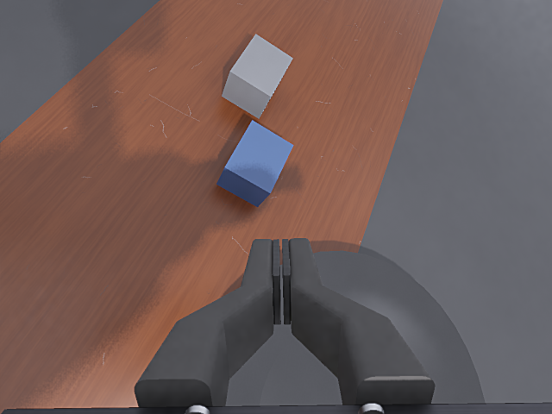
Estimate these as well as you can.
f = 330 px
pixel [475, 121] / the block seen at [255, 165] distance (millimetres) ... 315
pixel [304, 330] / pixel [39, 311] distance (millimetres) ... 168
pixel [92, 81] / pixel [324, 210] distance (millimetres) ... 204
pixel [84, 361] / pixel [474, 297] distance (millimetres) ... 317
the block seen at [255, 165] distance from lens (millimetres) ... 236
